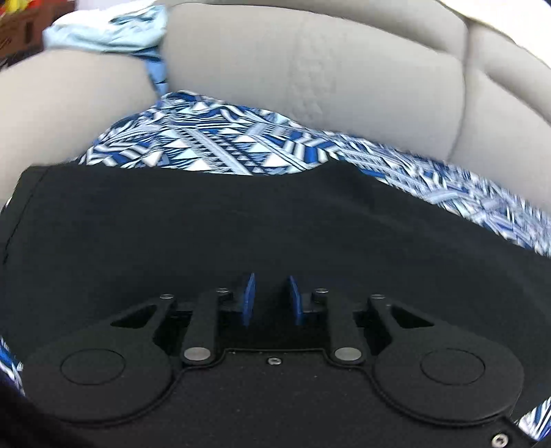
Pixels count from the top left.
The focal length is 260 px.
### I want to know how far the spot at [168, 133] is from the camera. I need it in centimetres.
31.4 cm.

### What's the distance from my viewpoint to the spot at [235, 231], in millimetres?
170 mm.

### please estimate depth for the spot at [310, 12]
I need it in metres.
0.366 m.

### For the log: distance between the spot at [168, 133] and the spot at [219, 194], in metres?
0.180 m.

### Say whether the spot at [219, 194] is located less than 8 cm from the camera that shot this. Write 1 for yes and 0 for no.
0

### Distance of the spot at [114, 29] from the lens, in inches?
13.4 in.

